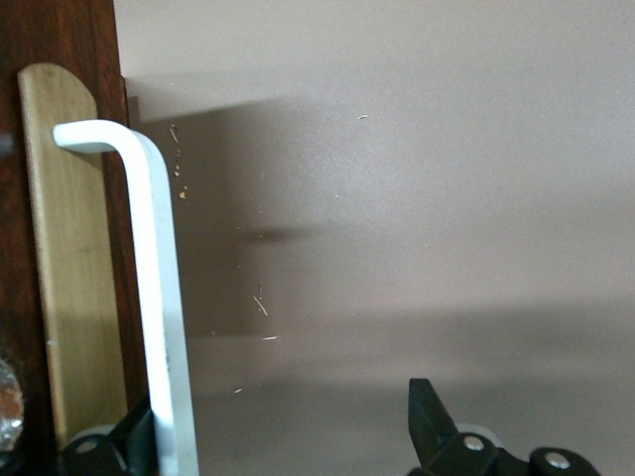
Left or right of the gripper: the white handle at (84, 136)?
Left

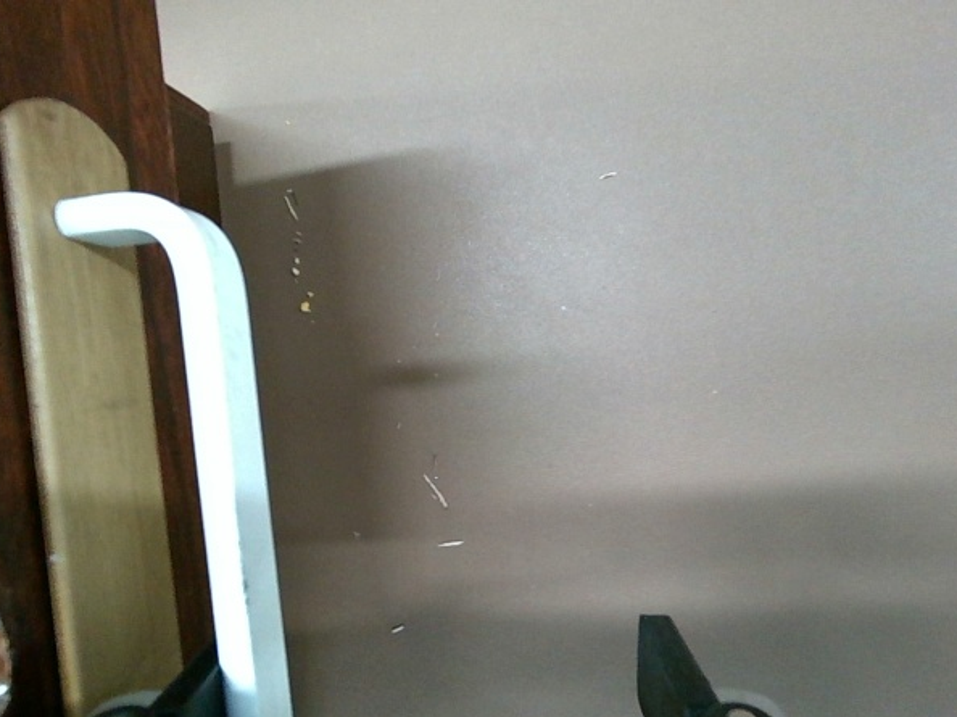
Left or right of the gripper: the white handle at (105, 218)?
Left

